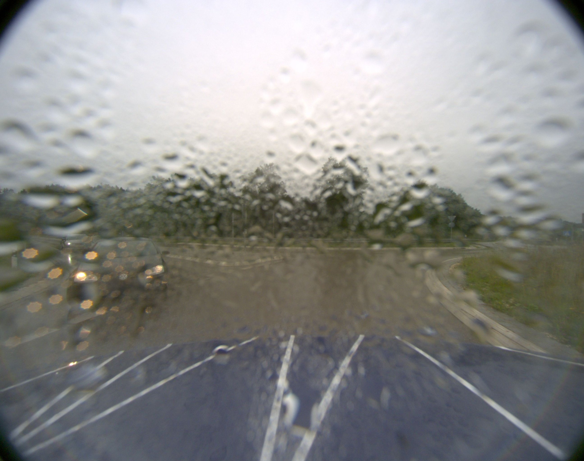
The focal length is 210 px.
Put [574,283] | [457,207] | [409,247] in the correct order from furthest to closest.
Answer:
[457,207]
[409,247]
[574,283]

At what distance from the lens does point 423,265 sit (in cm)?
1020

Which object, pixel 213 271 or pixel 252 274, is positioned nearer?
pixel 252 274

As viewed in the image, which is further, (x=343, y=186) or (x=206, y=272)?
(x=343, y=186)

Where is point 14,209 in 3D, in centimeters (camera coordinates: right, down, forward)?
(-10298, -841, 7573)

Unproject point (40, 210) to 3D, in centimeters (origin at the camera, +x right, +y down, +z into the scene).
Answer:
(-8563, -767, 6953)

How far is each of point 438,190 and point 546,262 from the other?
42768mm

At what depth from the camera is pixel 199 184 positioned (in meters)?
33.2

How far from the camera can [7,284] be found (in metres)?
5.89

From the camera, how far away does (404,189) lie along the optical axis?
138 ft

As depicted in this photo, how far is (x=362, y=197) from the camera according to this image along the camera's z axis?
83.6 feet

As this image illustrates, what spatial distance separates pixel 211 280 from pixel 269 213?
27388mm

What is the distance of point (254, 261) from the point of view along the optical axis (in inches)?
404

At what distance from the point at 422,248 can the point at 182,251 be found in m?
21.0

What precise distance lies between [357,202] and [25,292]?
26.1 metres

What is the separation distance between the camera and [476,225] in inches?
3067

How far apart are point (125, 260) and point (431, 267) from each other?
1224cm

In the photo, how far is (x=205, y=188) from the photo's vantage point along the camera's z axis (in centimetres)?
3588

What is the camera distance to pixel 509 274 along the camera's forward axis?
639 centimetres

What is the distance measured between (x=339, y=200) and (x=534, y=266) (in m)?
21.0

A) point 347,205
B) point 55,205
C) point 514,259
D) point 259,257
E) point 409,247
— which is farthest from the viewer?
point 55,205

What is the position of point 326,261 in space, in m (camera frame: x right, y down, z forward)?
(1.91, 1.62, 11.64)

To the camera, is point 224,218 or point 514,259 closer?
point 514,259
